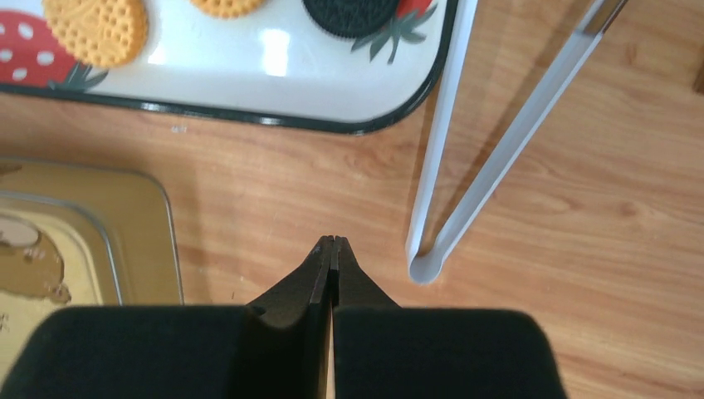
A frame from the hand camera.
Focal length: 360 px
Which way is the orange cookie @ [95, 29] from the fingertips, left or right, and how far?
Left 12.2 cm
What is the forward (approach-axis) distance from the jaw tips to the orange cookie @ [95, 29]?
9.7 cm
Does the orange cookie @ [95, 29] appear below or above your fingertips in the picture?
Above
